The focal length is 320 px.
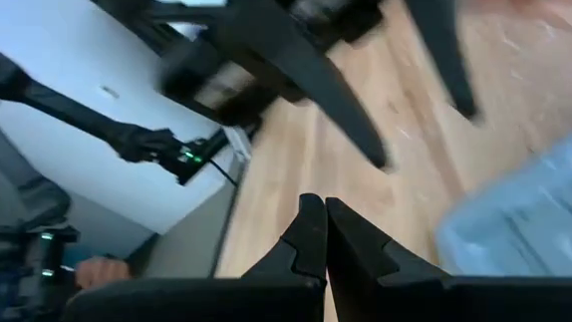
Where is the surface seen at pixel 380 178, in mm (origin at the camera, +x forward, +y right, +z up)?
(235, 69, -13)

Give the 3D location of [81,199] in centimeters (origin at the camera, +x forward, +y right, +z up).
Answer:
(234.8, -146.0, -27.7)

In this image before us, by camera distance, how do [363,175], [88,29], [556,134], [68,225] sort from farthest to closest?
[88,29] → [68,225] → [363,175] → [556,134]

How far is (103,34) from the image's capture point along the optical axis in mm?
1996

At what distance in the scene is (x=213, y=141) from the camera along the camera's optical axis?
0.652 m

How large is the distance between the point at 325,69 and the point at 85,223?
2817 mm

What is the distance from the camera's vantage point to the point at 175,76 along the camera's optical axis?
155mm

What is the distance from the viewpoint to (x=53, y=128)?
6.780 ft

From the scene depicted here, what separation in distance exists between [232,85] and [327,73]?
7.1 centimetres

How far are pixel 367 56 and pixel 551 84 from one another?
0.222 meters

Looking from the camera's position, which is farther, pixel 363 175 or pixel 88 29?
pixel 88 29

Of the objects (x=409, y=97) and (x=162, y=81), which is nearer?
(x=162, y=81)

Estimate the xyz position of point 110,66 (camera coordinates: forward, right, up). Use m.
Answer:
(2.090, -1.123, 0.606)

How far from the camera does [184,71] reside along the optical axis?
0.508ft

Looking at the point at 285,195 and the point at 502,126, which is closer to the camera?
the point at 502,126

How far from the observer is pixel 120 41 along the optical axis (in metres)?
2.042

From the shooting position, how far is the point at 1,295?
1.208ft

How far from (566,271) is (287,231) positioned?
0.119 m

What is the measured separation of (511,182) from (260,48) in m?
0.137

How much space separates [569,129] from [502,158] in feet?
0.101

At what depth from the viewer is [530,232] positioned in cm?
13.7

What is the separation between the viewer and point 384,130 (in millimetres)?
264

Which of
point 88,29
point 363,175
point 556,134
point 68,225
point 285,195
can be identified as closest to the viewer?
point 556,134
